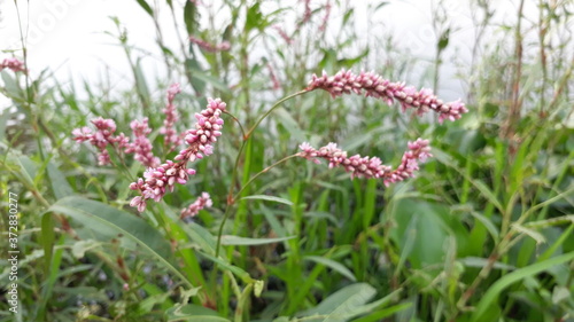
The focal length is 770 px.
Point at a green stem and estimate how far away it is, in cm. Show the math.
Position in the image: (272, 109)
Edge pixels: (247, 132), (308, 89)
Size in pixels = sqrt((308 - 247)^2 + (132 - 89)^2) = 75 px
Actual size ≈ 2.8 cm
Depth = focal length * actual size / size in pixels = 770 * 2.8 / 75 = 28.7 cm
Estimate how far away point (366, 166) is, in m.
0.310
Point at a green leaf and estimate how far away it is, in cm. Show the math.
Position in the image: (117, 228)
Edge pixels: (60, 199), (192, 284)
Size in pixels = sqrt((192 - 60)^2 + (284 - 199)^2) = 157 px
Actual size ≈ 6.6 cm
Depth = focal length * actual size / size in pixels = 770 * 6.6 / 157 = 32.4 cm
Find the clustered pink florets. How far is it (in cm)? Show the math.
Position in the image: (387, 93)
Edge pixels: (312, 76), (467, 110)
Size in pixels = sqrt((467 - 312)^2 + (110 - 76)^2) = 159 px
Actual size ≈ 6.3 cm
Depth = focal length * actual size / size in pixels = 770 * 6.3 / 159 = 30.5 cm
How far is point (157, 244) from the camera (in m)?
0.328
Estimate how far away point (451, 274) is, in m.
0.383
